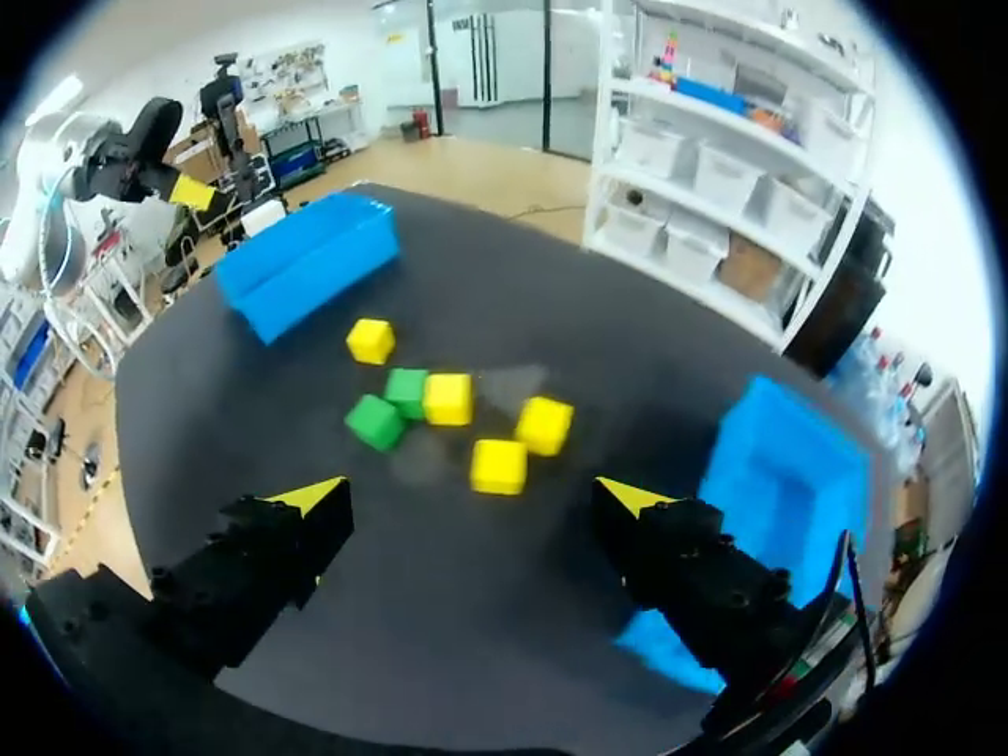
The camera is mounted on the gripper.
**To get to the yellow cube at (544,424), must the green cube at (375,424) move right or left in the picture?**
Right

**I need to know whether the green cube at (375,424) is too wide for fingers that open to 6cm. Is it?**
No

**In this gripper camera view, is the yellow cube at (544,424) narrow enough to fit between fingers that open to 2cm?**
No

